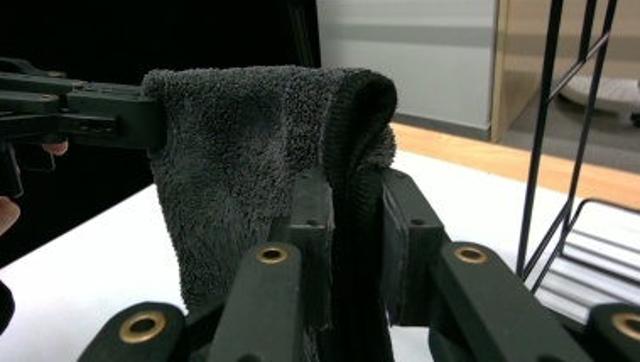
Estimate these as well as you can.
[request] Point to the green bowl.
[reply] I can't see the green bowl here.
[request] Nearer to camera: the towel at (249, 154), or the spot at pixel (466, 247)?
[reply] The spot at pixel (466, 247)
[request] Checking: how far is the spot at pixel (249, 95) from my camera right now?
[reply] 13.9 cm
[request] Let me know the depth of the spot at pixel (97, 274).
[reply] 41.3 cm
